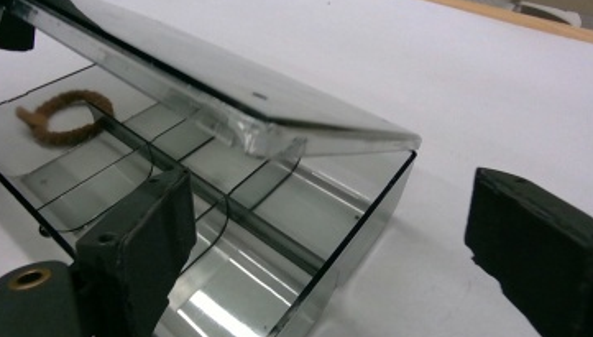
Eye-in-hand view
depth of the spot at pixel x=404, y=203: 19.5 centimeters
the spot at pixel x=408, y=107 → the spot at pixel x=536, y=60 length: 15.0 centimeters
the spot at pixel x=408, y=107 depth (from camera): 25.6 centimeters
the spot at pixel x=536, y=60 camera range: 30.9 centimeters
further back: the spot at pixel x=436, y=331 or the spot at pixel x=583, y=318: The spot at pixel x=436, y=331
